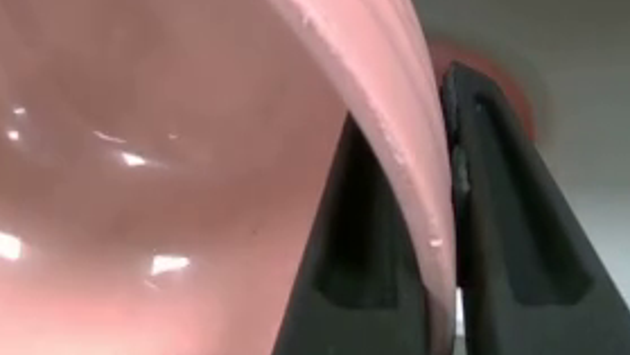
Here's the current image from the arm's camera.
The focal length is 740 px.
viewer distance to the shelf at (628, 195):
38.8 cm
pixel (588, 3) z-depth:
47.3 cm
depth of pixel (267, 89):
14.4 cm
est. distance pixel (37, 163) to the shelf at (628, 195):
32.1 cm
